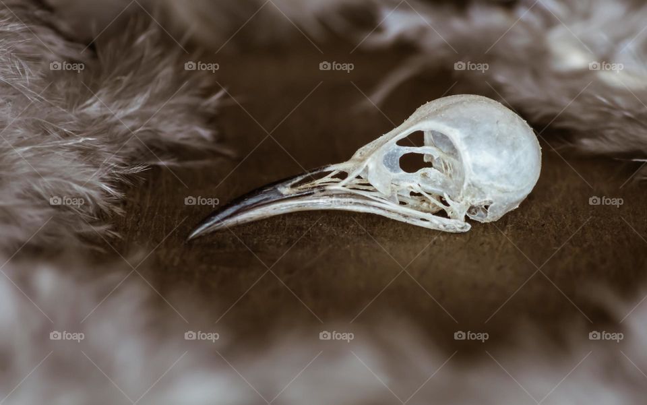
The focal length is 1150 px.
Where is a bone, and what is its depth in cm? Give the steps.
Location: (428, 194)
Endpoints: (189, 237), (539, 148)
Span in pixels = sqrt((539 - 189)^2 + (237 - 148)^2) = 361 px
Real span: about 4.5 cm
Distance = focal length * real span / span in pixels = 1150 * 4.5 / 361 = 14.3 cm
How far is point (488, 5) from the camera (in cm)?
17.6
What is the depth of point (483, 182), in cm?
13.7
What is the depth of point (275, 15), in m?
0.183
